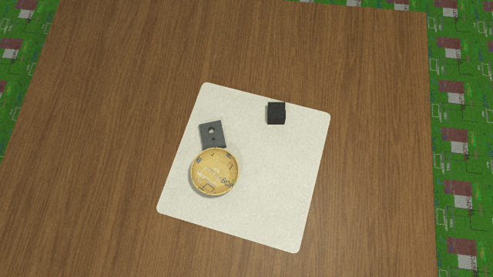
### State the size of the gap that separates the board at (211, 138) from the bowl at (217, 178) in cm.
0.9 cm

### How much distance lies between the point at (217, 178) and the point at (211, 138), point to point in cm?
9.3 cm

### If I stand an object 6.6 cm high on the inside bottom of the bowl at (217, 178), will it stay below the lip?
No

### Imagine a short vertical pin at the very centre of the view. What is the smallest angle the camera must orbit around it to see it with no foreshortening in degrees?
70°

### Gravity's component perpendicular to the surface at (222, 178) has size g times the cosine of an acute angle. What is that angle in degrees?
0°

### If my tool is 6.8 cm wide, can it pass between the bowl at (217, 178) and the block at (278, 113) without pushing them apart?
Yes

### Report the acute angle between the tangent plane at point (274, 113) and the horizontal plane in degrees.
0°

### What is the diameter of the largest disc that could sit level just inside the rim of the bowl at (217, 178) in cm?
10.2 cm

